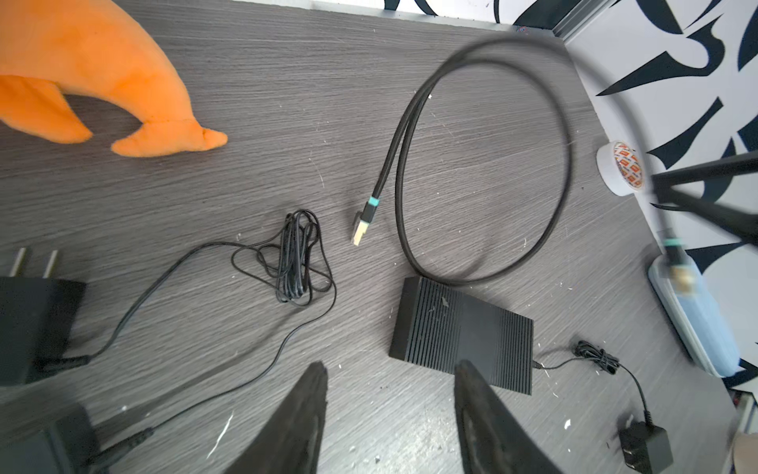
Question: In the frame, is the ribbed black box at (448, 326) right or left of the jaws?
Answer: Right

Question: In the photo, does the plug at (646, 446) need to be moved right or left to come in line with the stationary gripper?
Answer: Left

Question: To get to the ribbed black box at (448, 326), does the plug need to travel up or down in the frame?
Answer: Up

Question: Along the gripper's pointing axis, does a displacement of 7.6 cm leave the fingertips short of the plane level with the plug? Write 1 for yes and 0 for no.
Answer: 1

